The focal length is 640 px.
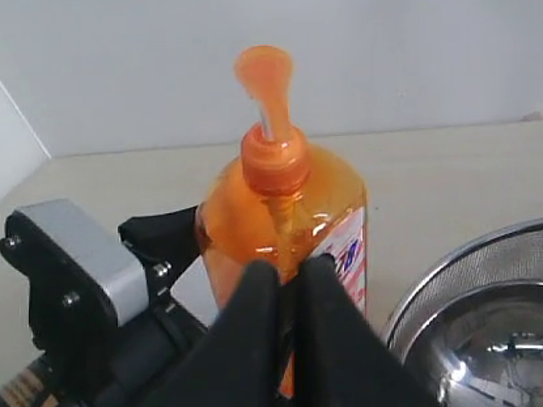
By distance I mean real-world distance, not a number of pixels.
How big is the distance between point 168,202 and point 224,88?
162mm

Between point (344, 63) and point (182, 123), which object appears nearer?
point (344, 63)

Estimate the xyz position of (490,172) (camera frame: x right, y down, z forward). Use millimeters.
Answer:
(217, -31, 636)

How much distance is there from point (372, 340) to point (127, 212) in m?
0.78

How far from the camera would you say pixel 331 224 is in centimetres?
35.4

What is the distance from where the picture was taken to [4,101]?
1046 millimetres

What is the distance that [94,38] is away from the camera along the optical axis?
85.5 cm

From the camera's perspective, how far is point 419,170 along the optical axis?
688 millimetres

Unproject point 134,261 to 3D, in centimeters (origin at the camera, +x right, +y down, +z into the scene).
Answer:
(-5.8, 2.4, 28.0)

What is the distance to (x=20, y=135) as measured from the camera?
1.07 m

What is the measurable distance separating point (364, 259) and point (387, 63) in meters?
0.33

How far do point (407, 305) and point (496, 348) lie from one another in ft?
0.20

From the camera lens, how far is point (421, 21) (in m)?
0.63

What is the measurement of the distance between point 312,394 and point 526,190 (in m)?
0.56

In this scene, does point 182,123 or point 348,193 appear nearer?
point 348,193

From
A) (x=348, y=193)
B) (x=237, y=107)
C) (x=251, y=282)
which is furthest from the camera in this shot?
(x=237, y=107)

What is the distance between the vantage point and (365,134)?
788 millimetres

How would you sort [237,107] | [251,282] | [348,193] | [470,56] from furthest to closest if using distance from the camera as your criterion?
[237,107], [470,56], [348,193], [251,282]

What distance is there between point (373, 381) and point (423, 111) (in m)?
0.66

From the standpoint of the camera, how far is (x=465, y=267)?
17.37 inches

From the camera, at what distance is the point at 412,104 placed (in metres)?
0.71

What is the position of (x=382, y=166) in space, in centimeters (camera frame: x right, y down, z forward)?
(12.5, -4.1, 72.1)

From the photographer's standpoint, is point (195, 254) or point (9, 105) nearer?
point (195, 254)
